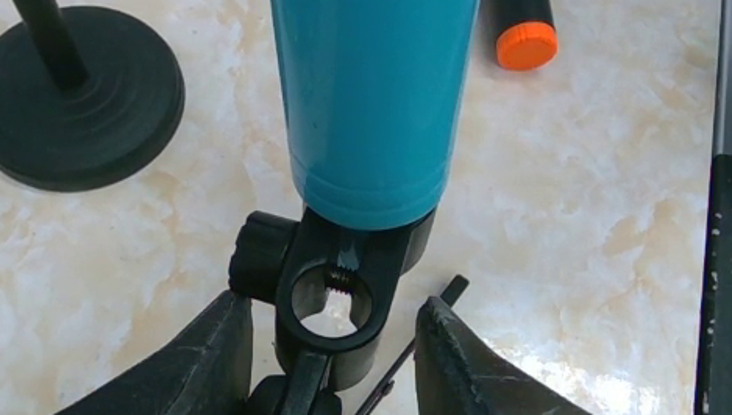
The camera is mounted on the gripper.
> At what distance from the camera does the spot at (217, 22) appear?
(A) 1129 millimetres
(B) 1926 millimetres
(C) 662 millimetres
(D) 388 millimetres
(D)
> At what distance from the camera does the spot at (470, 97) appear?
(A) 801 millimetres
(B) 383 millimetres
(B)
> At what distance from the camera does the spot at (692, 3) appear?
(A) 431 millimetres
(B) 765 millimetres
(A)
> At what distance from the camera does the spot at (692, 155) appear?
(A) 248 millimetres
(B) 380 millimetres
(B)
> At what distance from the camera does the spot at (506, 120) appear?
(A) 176 millimetres
(B) 378 millimetres
(B)
